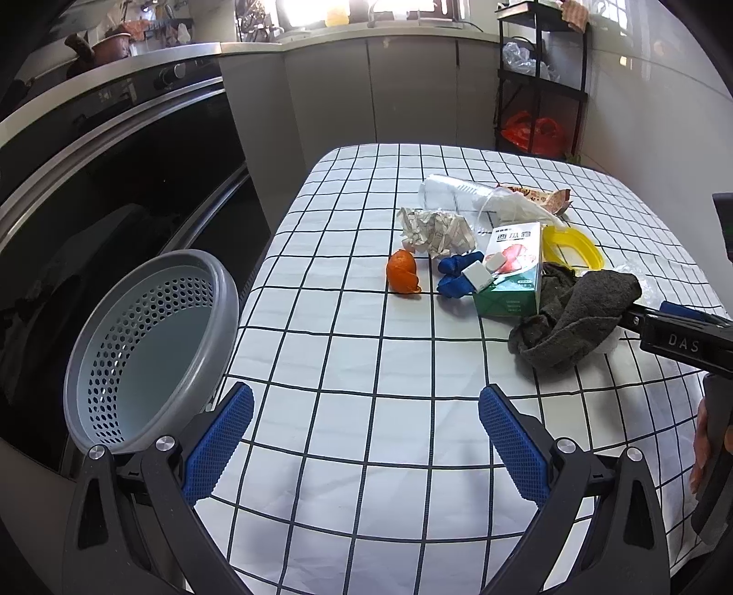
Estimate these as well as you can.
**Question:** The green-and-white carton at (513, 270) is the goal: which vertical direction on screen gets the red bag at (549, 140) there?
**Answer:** down

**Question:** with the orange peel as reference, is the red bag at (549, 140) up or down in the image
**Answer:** up

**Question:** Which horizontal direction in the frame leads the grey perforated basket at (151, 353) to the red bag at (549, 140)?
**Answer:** right

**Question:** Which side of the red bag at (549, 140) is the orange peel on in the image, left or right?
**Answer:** left

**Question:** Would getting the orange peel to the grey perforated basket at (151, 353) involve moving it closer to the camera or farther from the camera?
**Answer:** farther

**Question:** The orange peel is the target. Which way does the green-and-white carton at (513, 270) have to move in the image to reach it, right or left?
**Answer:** left

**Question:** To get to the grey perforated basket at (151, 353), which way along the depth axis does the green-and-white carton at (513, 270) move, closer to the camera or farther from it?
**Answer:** farther

